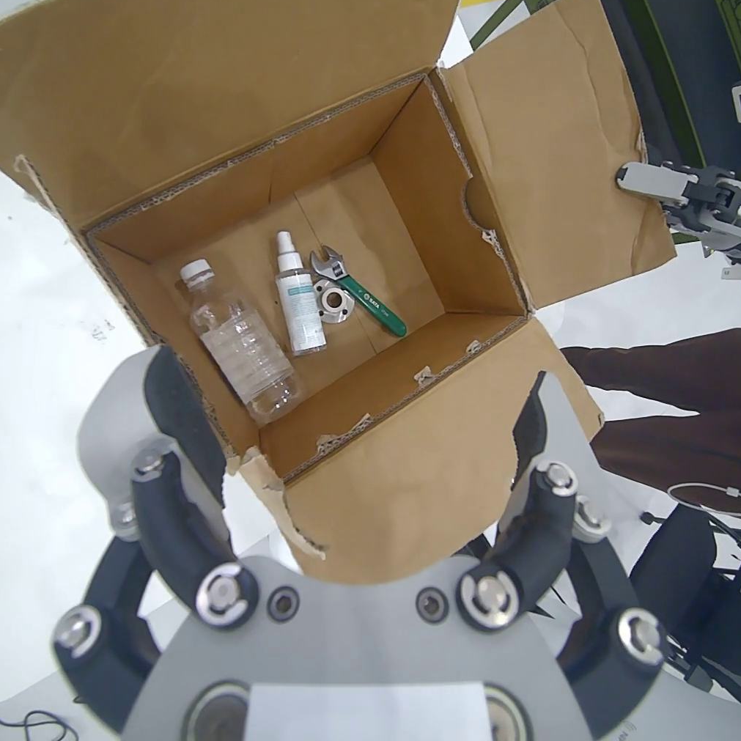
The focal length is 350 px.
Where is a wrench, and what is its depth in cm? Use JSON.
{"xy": [365, 301], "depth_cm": 42.0}
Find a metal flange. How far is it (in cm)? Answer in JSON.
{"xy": [331, 297], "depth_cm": 41.7}
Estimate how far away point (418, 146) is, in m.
0.343
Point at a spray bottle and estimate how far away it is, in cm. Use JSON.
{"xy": [297, 301], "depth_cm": 37.9}
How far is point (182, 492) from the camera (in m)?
0.077
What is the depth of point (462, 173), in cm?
31.1
